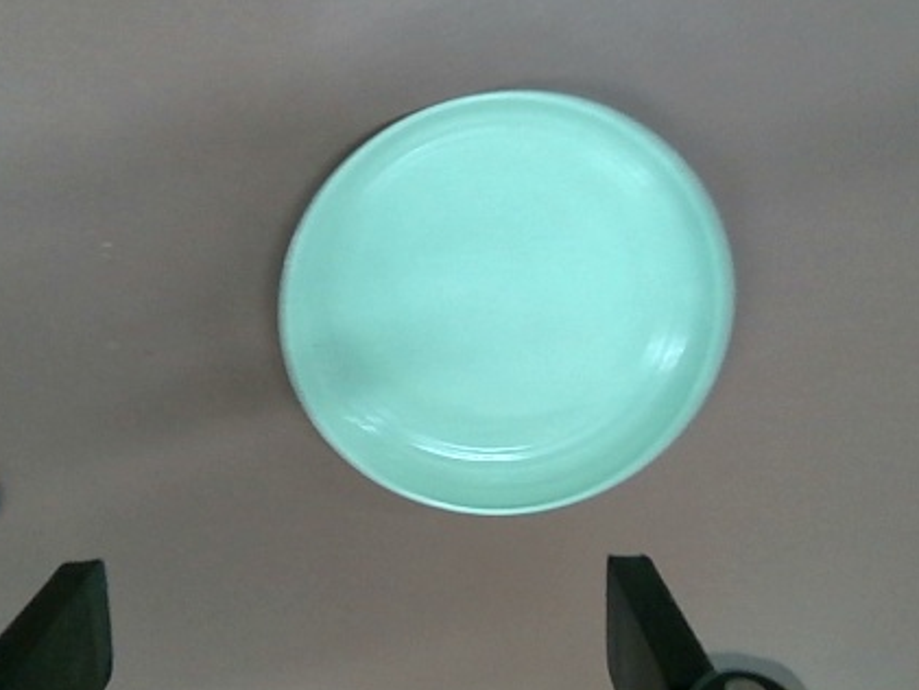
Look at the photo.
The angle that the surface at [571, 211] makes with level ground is 2 degrees.
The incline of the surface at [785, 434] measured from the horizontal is 0 degrees.
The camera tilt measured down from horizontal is 68 degrees.
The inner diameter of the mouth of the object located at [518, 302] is 0.190 m.
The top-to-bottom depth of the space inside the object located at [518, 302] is 0.021 m.
